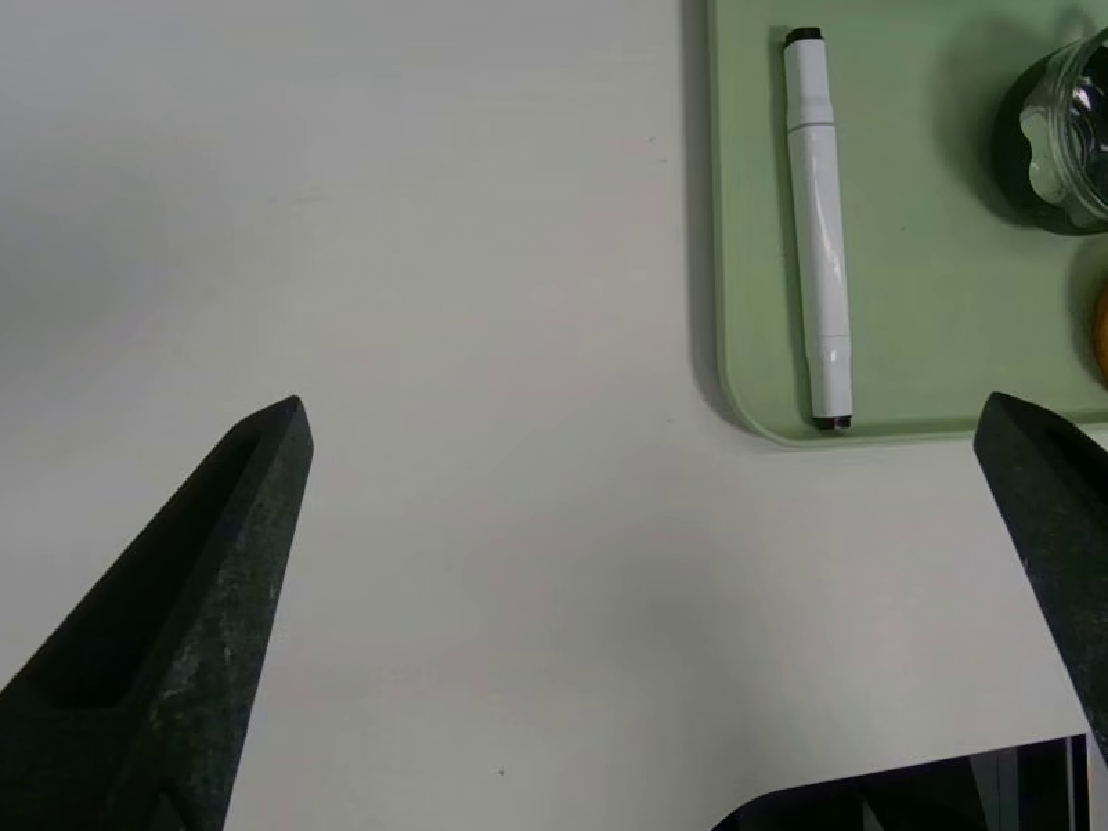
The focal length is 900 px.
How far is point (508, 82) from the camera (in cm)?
32.7
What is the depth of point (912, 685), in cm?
38.4
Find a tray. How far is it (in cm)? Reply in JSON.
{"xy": [974, 288], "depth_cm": 37.7}
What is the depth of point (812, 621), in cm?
37.0
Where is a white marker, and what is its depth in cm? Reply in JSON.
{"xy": [802, 53], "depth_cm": 34.2}
